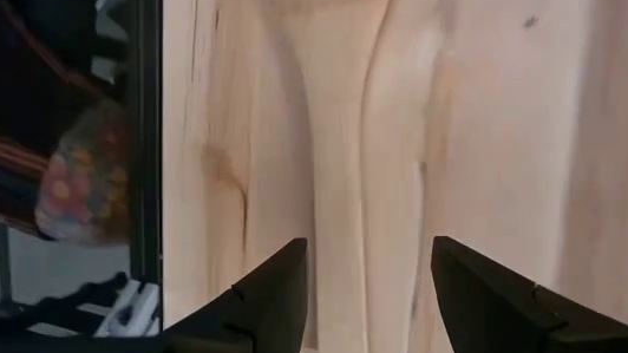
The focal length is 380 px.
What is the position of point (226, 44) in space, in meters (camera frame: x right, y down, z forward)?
(-0.041, -0.061, 0.182)

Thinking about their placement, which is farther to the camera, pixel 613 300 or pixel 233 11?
pixel 233 11

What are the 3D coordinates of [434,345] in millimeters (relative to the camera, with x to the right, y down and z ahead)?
(51, 71, 155)

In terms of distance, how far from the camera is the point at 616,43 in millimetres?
124

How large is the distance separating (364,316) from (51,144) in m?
0.364

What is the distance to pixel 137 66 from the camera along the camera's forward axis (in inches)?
7.94

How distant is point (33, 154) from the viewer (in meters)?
0.375

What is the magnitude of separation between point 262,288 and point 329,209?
0.096 m

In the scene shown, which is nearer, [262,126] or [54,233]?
[262,126]

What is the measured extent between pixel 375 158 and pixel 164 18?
0.415ft

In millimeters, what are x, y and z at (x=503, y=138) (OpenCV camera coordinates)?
(72, -14, 140)

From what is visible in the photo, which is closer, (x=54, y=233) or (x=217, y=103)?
(x=217, y=103)

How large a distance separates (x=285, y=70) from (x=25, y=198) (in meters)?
0.339

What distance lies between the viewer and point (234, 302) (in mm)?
68

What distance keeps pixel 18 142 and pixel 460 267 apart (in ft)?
1.386

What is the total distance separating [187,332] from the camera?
58 millimetres

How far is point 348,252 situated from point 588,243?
0.092 meters

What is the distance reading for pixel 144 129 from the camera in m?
0.203

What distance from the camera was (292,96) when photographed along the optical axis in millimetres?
171

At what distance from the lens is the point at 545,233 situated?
0.448 feet

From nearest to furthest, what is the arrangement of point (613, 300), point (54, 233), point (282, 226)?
point (613, 300) < point (282, 226) < point (54, 233)

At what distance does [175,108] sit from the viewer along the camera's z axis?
7.67 inches

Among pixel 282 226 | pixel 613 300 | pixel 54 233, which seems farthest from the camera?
pixel 54 233
